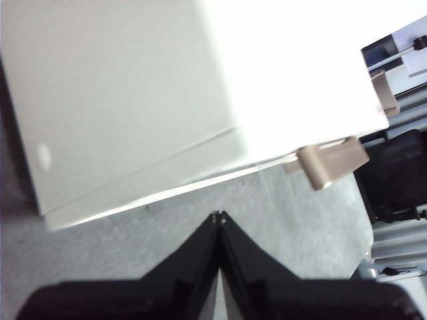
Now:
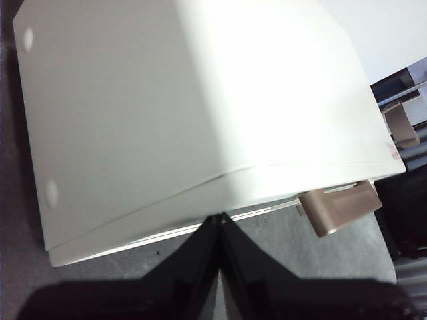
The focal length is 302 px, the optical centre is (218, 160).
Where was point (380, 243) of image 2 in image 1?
[359, 204]
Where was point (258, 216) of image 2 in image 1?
[245, 175]
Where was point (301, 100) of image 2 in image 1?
[294, 33]
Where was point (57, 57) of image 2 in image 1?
out of view
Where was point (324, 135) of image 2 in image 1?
[316, 74]
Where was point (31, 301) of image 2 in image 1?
on the gripper
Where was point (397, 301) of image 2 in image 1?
on the gripper
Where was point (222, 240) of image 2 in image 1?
on the gripper
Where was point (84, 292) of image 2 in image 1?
on the gripper
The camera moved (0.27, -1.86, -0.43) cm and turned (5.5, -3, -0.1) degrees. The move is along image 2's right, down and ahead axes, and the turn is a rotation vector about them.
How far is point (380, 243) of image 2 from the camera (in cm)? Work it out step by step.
Match in image 1: (359, 204)
Lens distortion: small
Without the rotation = (359, 204) rotated by (-5.5, 3, 0.1) degrees = (382, 236)
Shift in y = 236 - 243 = -7 px, too small to triangulate
Depth ≈ 88.4 cm
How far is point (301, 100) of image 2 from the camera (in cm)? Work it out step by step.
Match in image 1: (294, 33)
Lens distortion: small
Without the rotation = (294, 33) rotated by (-5.5, 3, 0.1) degrees = (308, 64)
Shift in y = 64 - 100 = -36 px
Pixels from centre = 64 - 160 = -96 px
Depth = (focal length · move down - pixels from centre · move ahead) / shift = (302 · (-1.86) - (-96) · (-0.43)) / (-36) = (-561.72 - 41.28) / (-36) = -603 / (-36) = 16.8 cm
